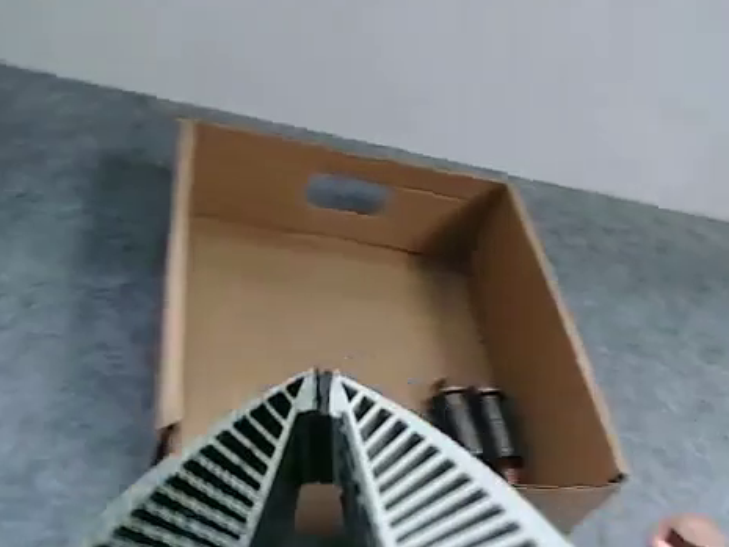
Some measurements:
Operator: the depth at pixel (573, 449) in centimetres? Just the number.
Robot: 30.7
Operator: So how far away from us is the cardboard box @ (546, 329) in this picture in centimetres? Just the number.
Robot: 34.5
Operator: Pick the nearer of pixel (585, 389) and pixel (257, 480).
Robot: pixel (257, 480)
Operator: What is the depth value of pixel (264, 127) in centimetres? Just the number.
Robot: 50.2
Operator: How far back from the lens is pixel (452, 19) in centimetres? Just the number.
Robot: 46.3
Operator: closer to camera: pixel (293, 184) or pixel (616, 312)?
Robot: pixel (293, 184)
